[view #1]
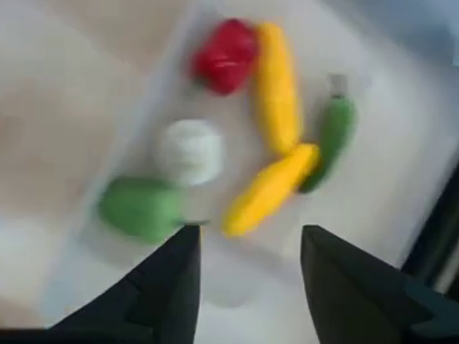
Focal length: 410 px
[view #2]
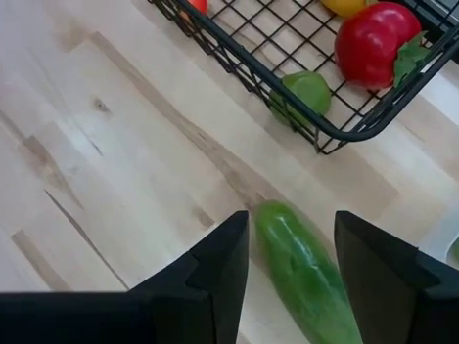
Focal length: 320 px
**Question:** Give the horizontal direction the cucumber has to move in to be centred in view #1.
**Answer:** Left

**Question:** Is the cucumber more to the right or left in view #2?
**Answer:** Right

